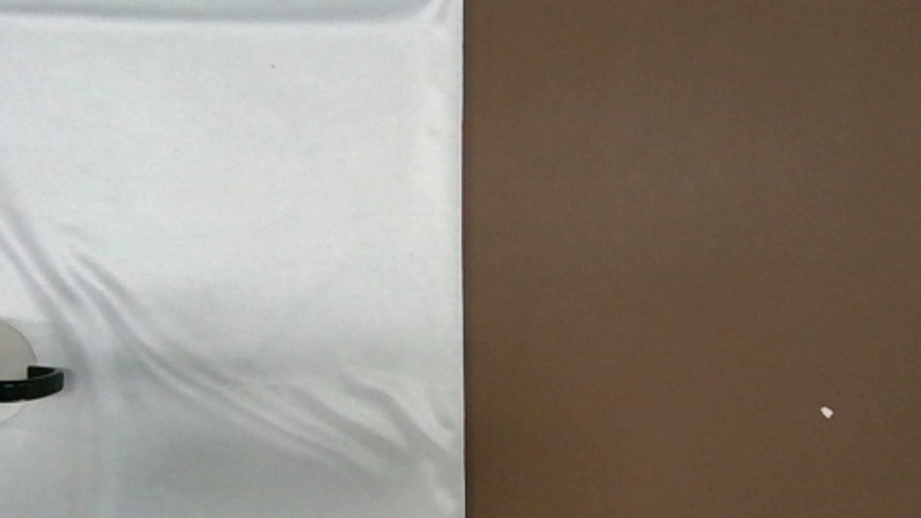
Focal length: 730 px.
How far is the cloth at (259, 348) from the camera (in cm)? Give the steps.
True size ≈ 34.1 cm
Opposite edges: (34, 348), (460, 348)
Apparent size = 460 - 34 = 426 px
Depth = focal length × true size / apparent size = 730 × 34.1 / 426 = 58.4 cm
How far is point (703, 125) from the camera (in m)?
0.585
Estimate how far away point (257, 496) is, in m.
0.593
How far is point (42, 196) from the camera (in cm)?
57.0
